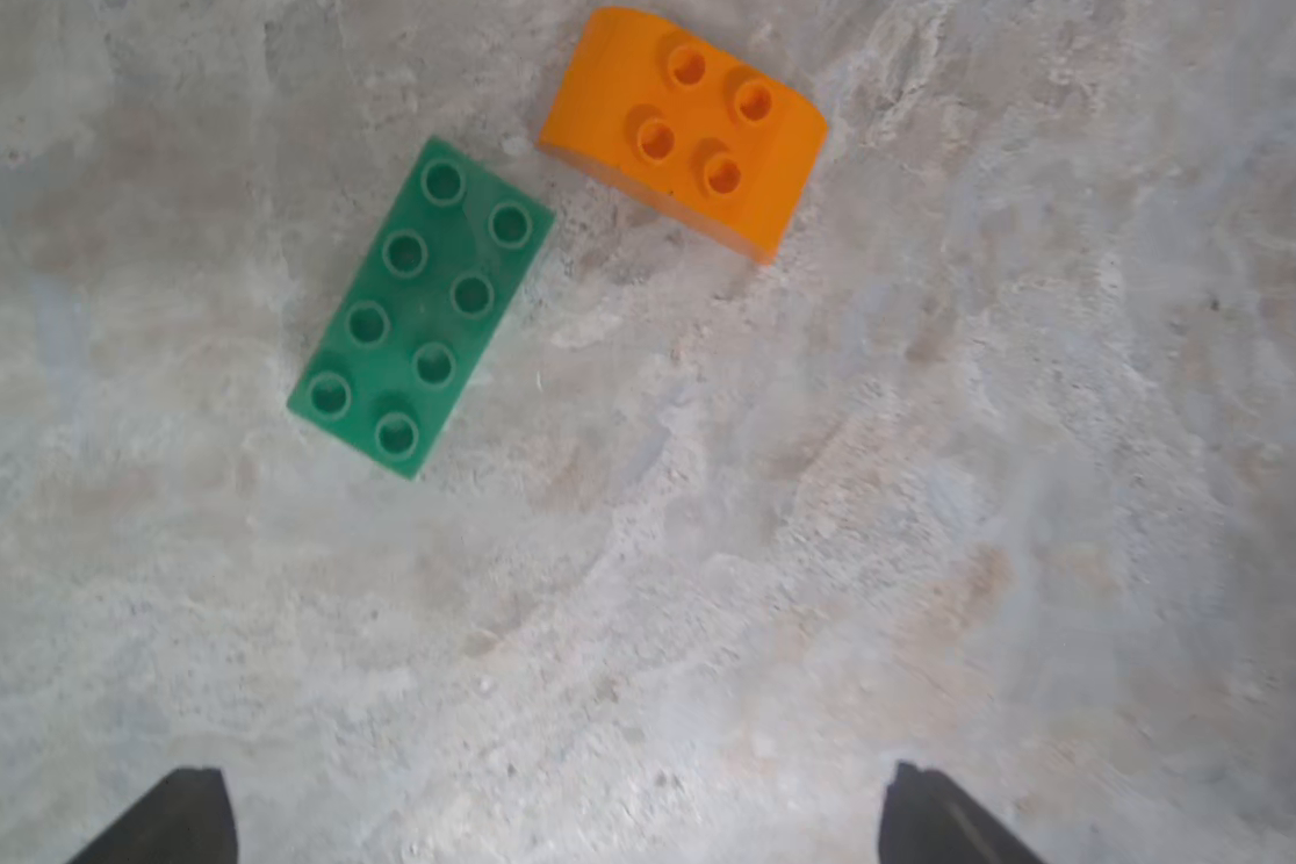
Determine the length of the orange brick at (x=666, y=121). I need it in centimeters. Tell me briefly. Roughly 5.8 centimeters.
How wide does the dark green brick at (x=465, y=227) measure? I need it in centimeters. Answer in a sentence. I'd put it at 3.0 centimeters.
How long is the dark green brick at (x=465, y=227), measured along its longest visible side? I need it in centimeters. Tell me briefly. Maybe 6.1 centimeters.
So how far away from us is the orange brick at (x=666, y=121) in this picture? I need it in centimeters. Tell me briefly. Roughly 16.6 centimeters.
Camera distance of the dark green brick at (x=465, y=227)? I need it in centimeters. Tell me briefly. Maybe 16.6 centimeters.
